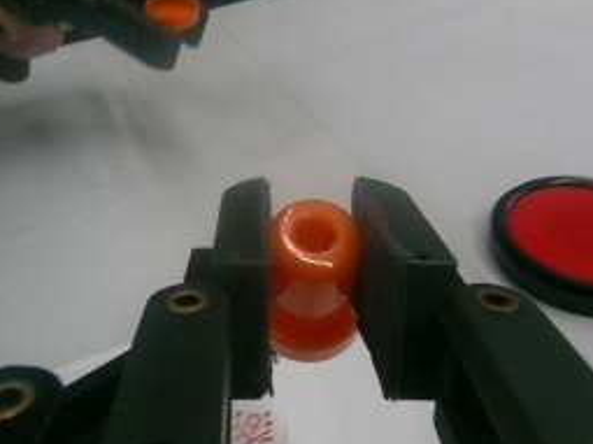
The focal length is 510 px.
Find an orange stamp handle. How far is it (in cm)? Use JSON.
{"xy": [315, 277], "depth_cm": 8.9}
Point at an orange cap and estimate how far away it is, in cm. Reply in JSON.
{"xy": [173, 10], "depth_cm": 25.0}
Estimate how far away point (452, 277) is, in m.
0.07
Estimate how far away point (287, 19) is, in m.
0.44
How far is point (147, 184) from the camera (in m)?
0.28
